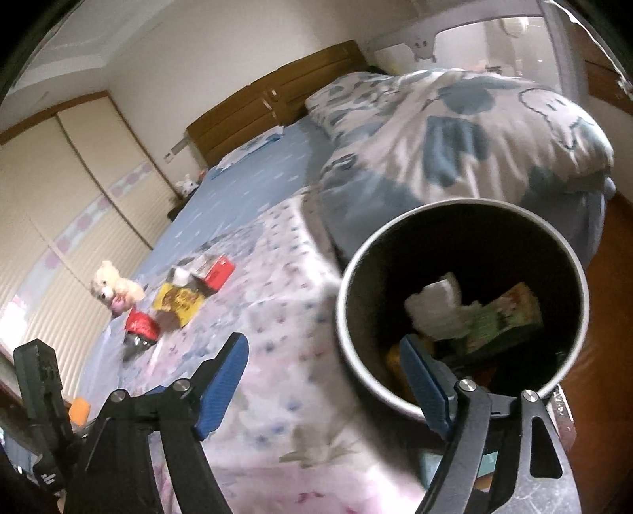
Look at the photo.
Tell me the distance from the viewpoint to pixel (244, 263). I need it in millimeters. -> 345 millimeters
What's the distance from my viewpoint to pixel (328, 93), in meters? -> 1.500 meters
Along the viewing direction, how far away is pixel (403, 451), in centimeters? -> 11.7 centimeters
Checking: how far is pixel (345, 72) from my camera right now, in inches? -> 62.4 inches
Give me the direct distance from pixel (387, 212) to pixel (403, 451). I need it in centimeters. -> 24.6 centimeters
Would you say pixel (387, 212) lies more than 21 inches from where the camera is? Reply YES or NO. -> NO
